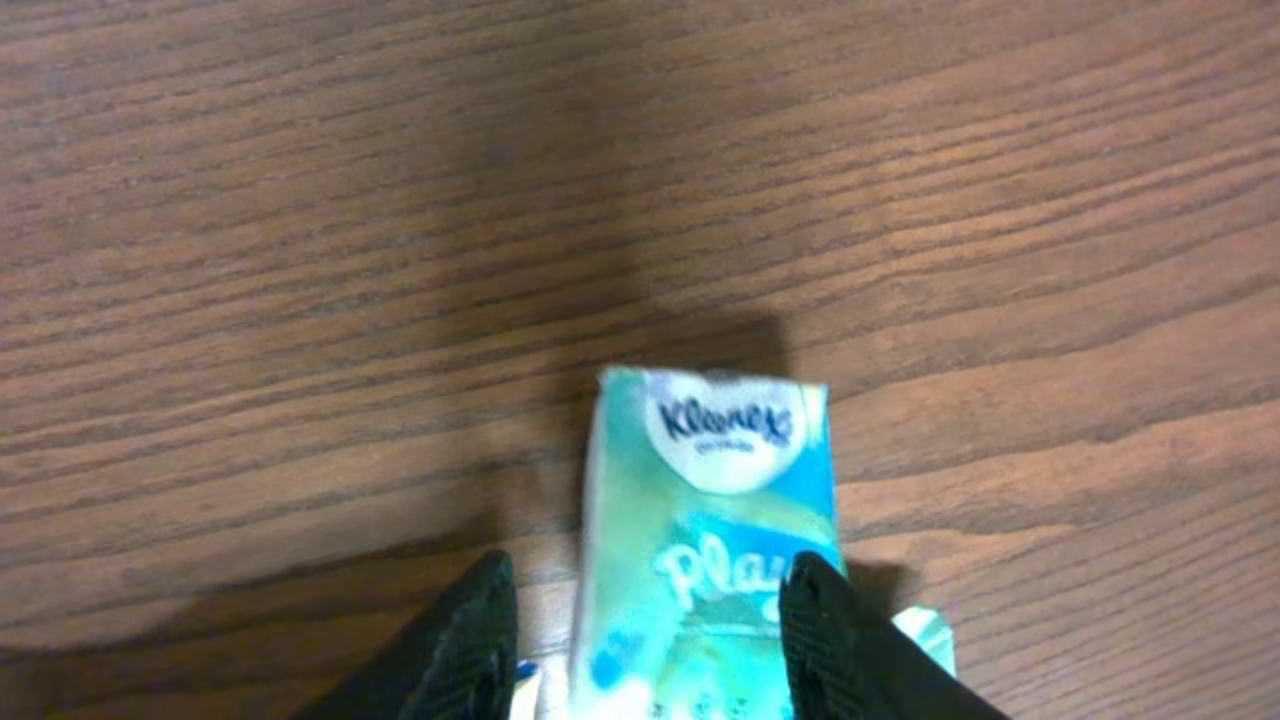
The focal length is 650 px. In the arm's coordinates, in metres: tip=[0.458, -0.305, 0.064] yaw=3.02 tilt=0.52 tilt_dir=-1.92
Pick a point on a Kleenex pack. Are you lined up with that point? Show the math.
Kleenex pack: at (709, 459)
Going straight down, the gripper lands at: (621, 548)
Error right in the image ≈ 0.017 m
Error up in the image ≈ 0.016 m
Image right, in the arm's axes = (cos(yaw), sin(yaw)) = (cos(3.02), sin(3.02)) = (-0.993, 0.121)
Image up, in the arm's axes = (-sin(yaw), cos(yaw)) = (-0.121, -0.993)
Move = error right · image right + error up · image up = 0.017 · (-0.993, 0.121) + 0.016 · (-0.121, -0.993) = (-0.019, -0.014) m
New position = tip + move = (0.458, -0.305) + (-0.019, -0.014) = (0.439, -0.319) m
Length of the move = √((-0.019)² + (-0.014)²) = 0.024 m
Lined up (within 0.02 m)? 0.024 ≥ 0.02, so no
